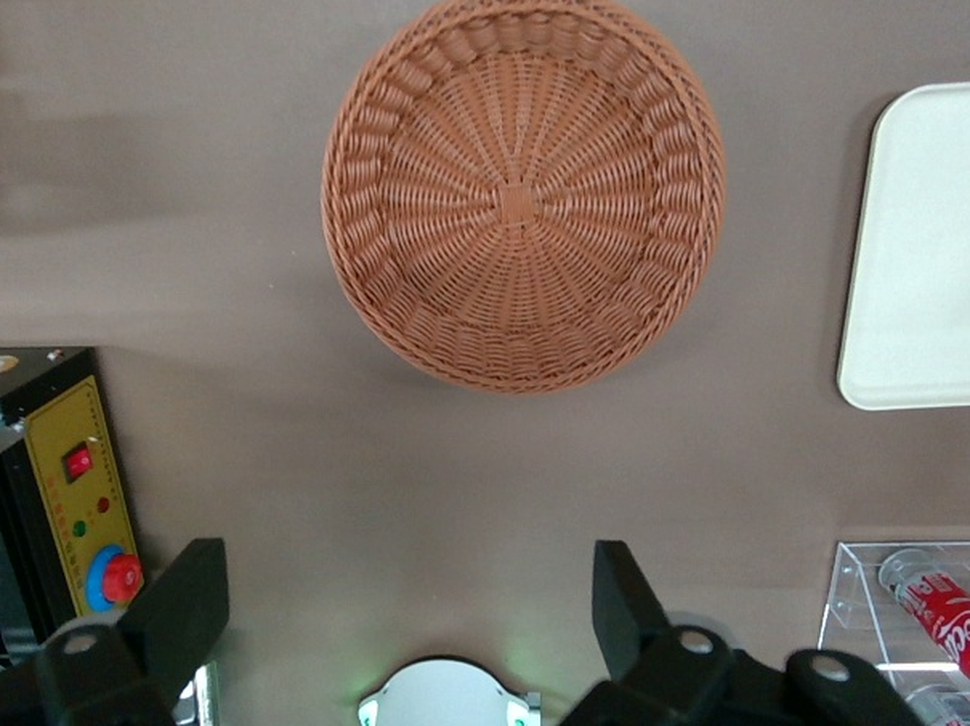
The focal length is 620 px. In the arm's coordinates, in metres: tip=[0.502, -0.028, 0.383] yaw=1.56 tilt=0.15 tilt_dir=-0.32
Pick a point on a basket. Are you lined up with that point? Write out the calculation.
Basket: pixel (523, 186)
Going straight down, the gripper lands at: (464, 277)
Offset right in the image ≈ 0.047 m
Offset up in the image ≈ 0.072 m
Image right, in the arm's axes = (cos(yaw), sin(yaw)) = (cos(1.56), sin(1.56)) = (0.011, 1.000)
Image up, in the arm's axes = (-sin(yaw), cos(yaw)) = (-1.000, 0.011)
Move = offset right × image right + offset up × image up = 0.047 × (0.011, 1.000) + 0.072 × (-1.000, 0.011) = (-0.071, 0.048) m
Target = tip + move = (0.502, -0.028) + (-0.071, 0.048) = (0.431, 0.020) m
Length of the move = √((-0.071)² + 0.048²) = 0.086 m
Lined up (within 0.02 m)? 0.086 ≥ 0.02, so no
